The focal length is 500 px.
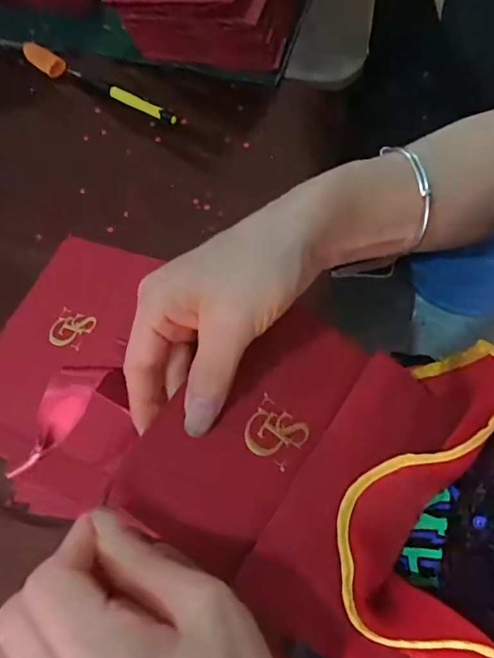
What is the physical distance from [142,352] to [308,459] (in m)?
0.10

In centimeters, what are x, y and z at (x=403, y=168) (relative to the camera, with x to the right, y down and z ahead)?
(8.2, -8.3, 25.9)

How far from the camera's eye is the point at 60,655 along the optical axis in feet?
0.50

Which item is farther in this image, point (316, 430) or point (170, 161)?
point (170, 161)

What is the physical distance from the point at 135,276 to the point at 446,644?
0.27m

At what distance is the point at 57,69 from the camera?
49.9 cm

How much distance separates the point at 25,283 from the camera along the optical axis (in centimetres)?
40.4

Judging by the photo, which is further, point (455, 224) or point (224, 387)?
point (455, 224)

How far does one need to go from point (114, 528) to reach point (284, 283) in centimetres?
12.1

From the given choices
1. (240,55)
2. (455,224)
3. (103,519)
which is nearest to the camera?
(103,519)

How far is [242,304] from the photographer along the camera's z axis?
216 millimetres

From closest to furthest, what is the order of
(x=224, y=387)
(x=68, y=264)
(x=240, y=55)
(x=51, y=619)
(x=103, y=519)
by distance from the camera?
1. (x=51, y=619)
2. (x=103, y=519)
3. (x=224, y=387)
4. (x=68, y=264)
5. (x=240, y=55)

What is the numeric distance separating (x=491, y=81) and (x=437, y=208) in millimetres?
380

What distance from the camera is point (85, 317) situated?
1.092 ft

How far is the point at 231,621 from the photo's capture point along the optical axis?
17.3 cm

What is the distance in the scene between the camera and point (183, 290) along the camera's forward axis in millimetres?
217

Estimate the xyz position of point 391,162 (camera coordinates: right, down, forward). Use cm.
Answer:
(7.6, -8.7, 26.1)

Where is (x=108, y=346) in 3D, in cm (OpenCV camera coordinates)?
(-8.8, 1.1, 31.5)

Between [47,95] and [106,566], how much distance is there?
1.548 ft

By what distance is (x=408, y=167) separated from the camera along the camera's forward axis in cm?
25.9

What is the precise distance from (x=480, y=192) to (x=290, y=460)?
0.17 meters

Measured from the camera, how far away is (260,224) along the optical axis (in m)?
0.22
